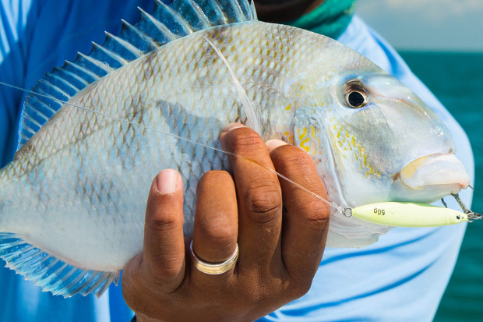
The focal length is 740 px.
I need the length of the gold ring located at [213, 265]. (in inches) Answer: 0.8 in
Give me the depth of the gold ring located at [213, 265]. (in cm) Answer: 36.6 cm
